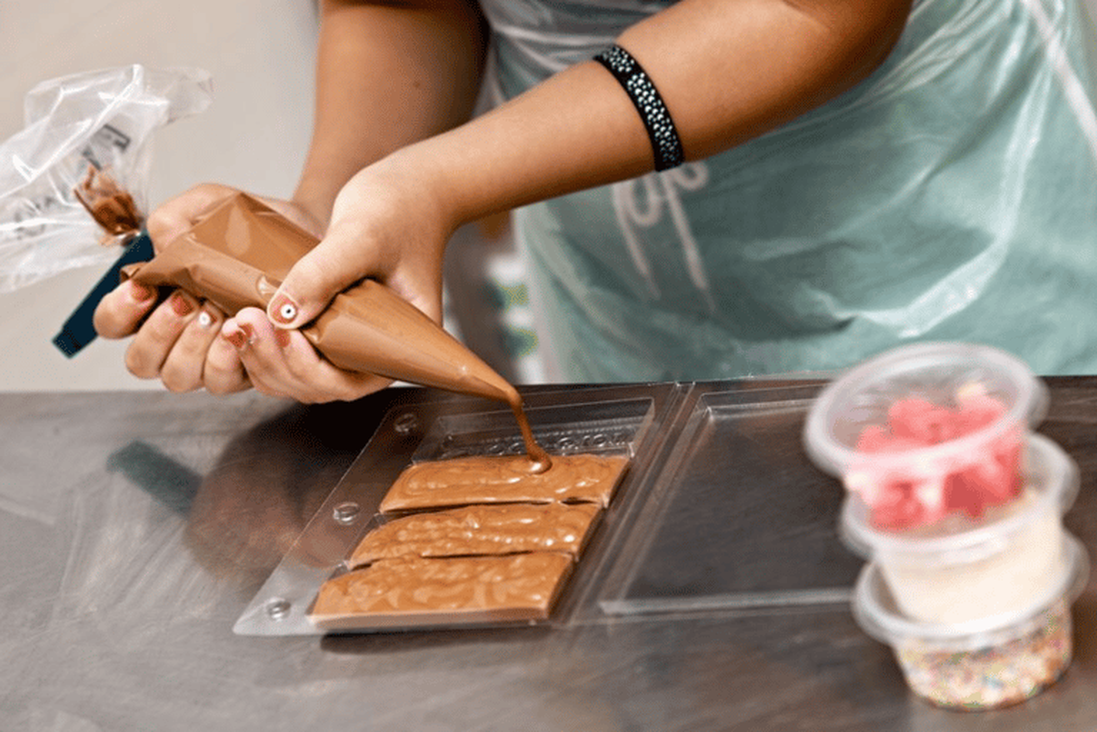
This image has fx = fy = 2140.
- length of the plastic lid at (924, 383): 9.1 centimetres
- deeper object, the clear plastic mold tray at (660, 518) vs the plastic container with sprinkles at (982, 642): the clear plastic mold tray
- length estimate for the melted chocolate at (444, 589): 11.7 centimetres
